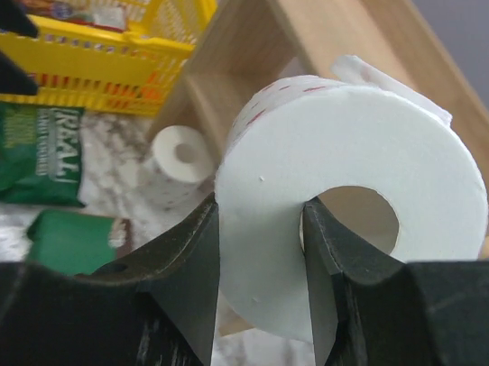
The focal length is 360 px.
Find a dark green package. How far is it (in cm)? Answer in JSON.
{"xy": [34, 145], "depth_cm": 54.3}
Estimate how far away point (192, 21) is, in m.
0.665
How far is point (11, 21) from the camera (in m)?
0.346
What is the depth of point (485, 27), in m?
0.524
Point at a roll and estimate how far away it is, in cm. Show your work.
Pixel: (179, 163)
Opposite edges: (152, 145), (196, 189)
Apparent size = sqrt((196 - 152)**2 + (189 - 145)**2) = 62 px
True size ~ 10.3 cm
Depth = focal length * true size / apparent size = 360 * 10.3 / 62 = 59.8 cm
